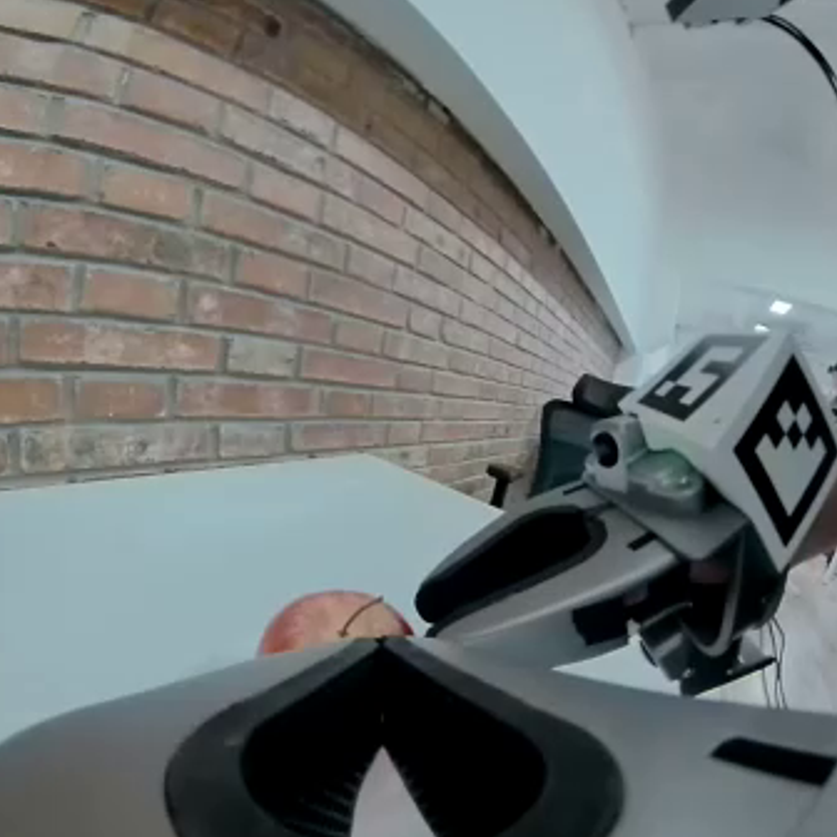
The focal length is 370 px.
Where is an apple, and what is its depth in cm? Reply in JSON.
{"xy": [320, 616], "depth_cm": 15.5}
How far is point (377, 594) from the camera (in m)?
0.32
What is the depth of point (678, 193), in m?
2.09
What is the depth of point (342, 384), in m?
0.63
